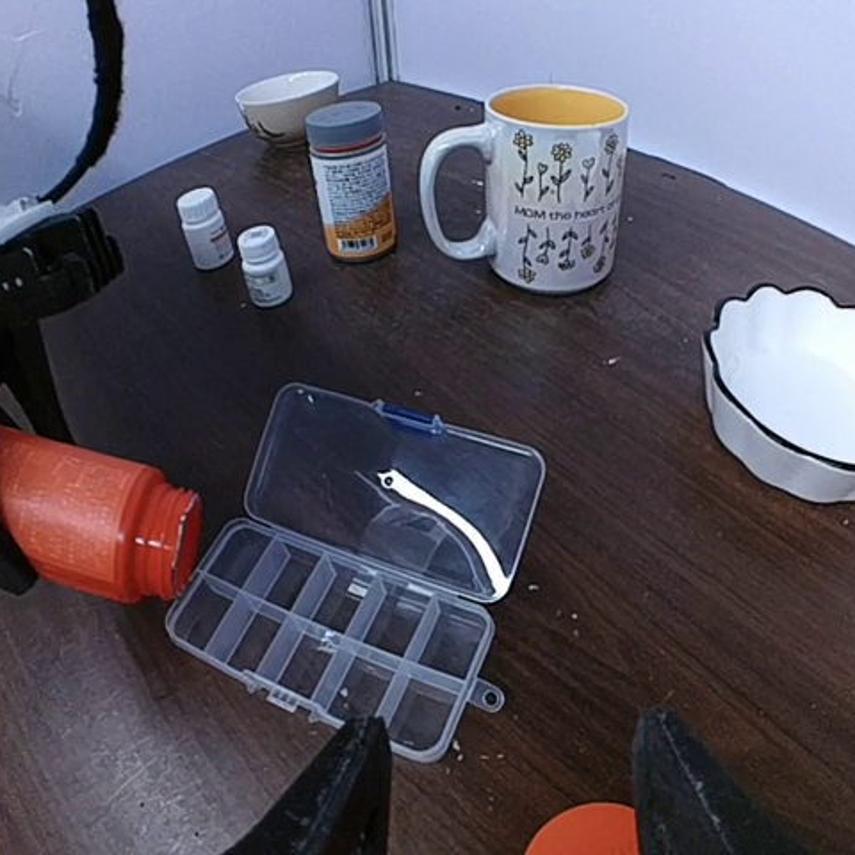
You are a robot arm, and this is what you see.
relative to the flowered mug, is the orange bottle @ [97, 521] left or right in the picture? Left.
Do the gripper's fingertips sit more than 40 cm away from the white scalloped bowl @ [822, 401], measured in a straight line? No.
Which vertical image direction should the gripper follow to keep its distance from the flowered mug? Down.
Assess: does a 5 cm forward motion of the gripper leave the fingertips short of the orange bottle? Yes.
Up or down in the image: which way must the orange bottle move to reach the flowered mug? Up.
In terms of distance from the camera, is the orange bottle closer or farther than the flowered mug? Closer.
